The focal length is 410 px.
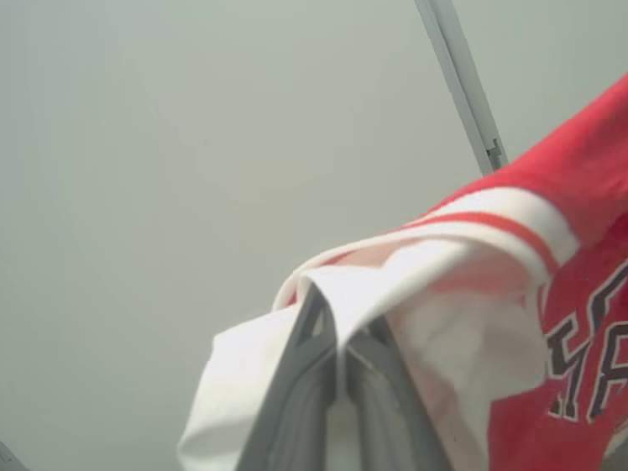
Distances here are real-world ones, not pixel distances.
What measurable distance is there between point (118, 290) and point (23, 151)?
232 mm

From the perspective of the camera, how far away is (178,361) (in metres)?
0.686

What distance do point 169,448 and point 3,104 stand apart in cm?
57.8

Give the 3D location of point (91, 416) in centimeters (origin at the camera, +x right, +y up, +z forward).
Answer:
(-35.3, -28.6, 66.1)

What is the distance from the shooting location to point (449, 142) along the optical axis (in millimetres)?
766

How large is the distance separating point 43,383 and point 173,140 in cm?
41.8

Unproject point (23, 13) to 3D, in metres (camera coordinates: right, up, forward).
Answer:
(-0.384, 0.294, 0.571)

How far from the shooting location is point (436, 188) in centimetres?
76.9

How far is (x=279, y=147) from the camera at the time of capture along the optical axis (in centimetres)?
68.5

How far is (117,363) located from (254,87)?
0.485m

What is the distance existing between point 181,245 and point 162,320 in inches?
4.89

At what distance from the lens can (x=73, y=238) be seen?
623 mm

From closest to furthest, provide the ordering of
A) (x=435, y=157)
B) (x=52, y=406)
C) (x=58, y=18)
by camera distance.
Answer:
(x=58, y=18), (x=52, y=406), (x=435, y=157)

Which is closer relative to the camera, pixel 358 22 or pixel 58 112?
pixel 58 112

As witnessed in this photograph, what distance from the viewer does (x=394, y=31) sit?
71.0cm

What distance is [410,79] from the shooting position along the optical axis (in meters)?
0.729

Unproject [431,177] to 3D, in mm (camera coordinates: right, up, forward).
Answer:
(219, 109, 765)

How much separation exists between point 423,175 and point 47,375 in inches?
27.51

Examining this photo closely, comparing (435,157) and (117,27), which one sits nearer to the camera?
(117,27)

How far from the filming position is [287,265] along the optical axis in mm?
713

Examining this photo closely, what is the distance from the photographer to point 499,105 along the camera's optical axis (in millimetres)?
785

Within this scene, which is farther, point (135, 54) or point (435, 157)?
point (435, 157)

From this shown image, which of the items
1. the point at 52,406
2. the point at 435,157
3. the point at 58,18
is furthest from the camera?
the point at 435,157
